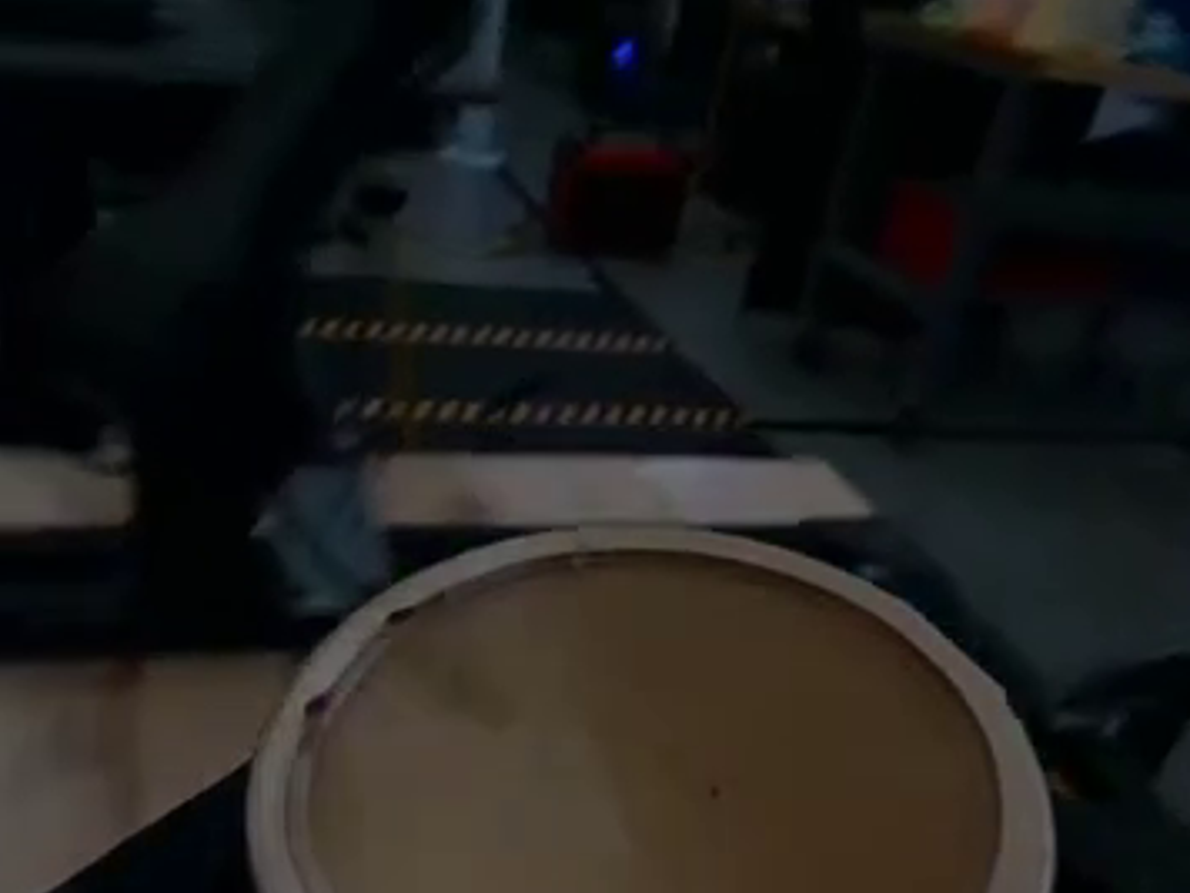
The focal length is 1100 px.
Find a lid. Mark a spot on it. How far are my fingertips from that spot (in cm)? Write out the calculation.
Where the fingertips would meet: at (641, 790), depth ≈ 10.9 cm
Lid: at (660, 801), depth ≈ 9.4 cm
Ahead = object depth − fingertip depth = 9.4 − 10.9 = -1.5 cm
Right of the fingertips ≈ 0.0 cm
Down from the fingertips ≈ -0.1 cm
Total distance = √(ahead² + right² + down²) = √((-1.5)² + 0.0² + (-0.1)²) = 1.5 cm
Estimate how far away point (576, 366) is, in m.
2.980
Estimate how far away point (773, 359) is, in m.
3.261
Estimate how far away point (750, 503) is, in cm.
65.3
